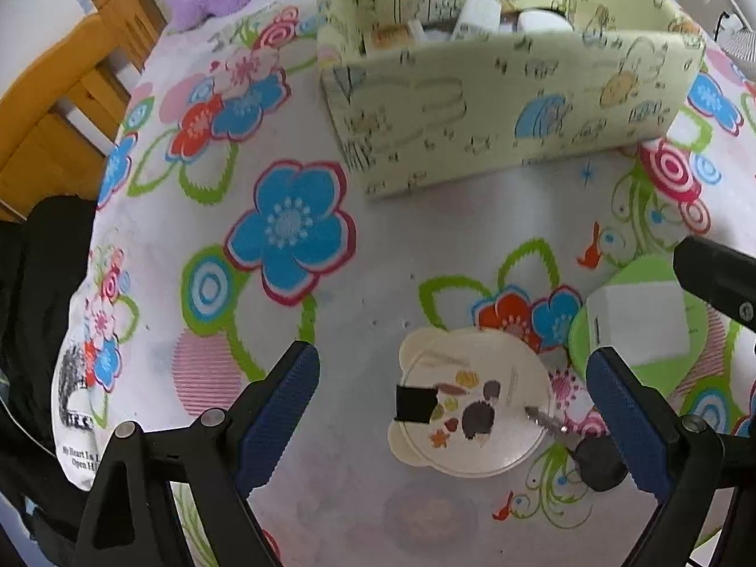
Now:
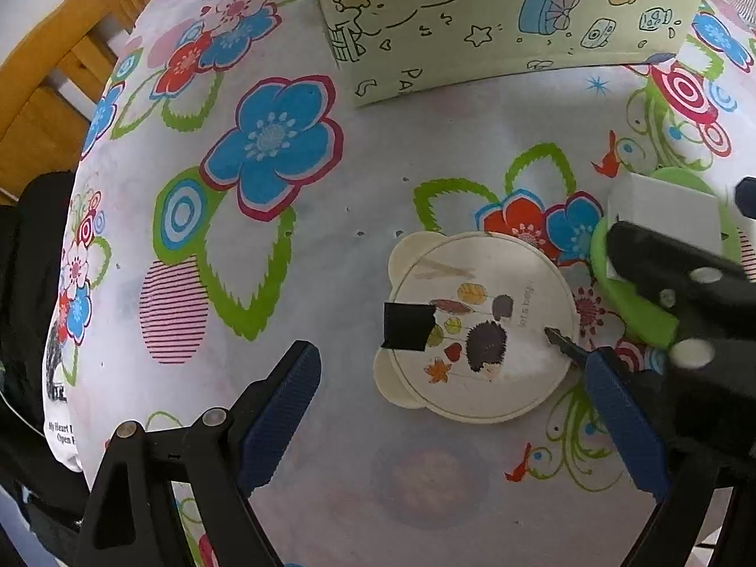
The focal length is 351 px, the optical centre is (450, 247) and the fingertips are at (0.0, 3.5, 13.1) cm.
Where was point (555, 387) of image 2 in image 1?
[533, 450]
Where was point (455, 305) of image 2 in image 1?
[453, 388]
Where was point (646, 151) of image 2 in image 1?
[627, 239]
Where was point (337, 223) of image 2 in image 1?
[353, 312]
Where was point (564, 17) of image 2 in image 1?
[557, 122]
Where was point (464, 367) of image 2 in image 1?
[460, 436]
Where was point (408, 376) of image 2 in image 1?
[415, 442]
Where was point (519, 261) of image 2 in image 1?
[506, 352]
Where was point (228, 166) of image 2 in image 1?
[250, 248]
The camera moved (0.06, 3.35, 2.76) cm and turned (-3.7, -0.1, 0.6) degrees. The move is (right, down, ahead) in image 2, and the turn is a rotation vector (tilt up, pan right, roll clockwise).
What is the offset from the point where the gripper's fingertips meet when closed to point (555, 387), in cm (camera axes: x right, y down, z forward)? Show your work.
Match in image 1: (533, 450)
Lens distortion: too large to triangulate
Estimated depth ≈ 12.1 cm
Right of the camera ≈ 4.0 cm
Down from the camera ≈ 5.3 cm
From the fingertips = (right, down, depth) − fingertips = (4.0, 5.3, 12.1) − (0.0, 3.5, 13.1) = (4.0, 1.8, -1.0) cm
Between the fingers? maybe
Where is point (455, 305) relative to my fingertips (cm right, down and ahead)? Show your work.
Match in image 1: (453, 388)
Lens distortion: too large to triangulate
Estimated depth ≈ 12.9 cm
Right of the camera = (x − centre x) × depth / focal length = (455 − 450) × 12.9 / 351 = 0.2 cm
Down from the camera = (y − centre y) × depth / focal length = (305 − 247) × 12.9 / 351 = 2.1 cm
From the fingertips = (right, down, depth) − fingertips = (0.2, 2.1, 12.9) − (0.0, 3.5, 13.1) = (0.2, -1.4, -0.2) cm
Between the fingers? maybe
